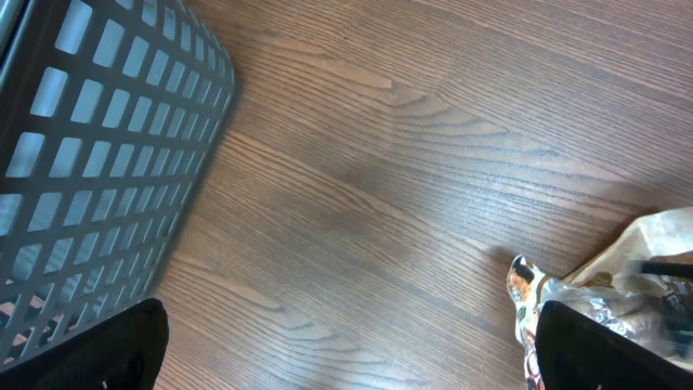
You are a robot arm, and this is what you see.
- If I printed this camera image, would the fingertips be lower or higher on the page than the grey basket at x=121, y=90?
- lower
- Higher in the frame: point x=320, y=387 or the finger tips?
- the finger tips
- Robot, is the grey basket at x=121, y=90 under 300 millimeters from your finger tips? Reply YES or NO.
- YES
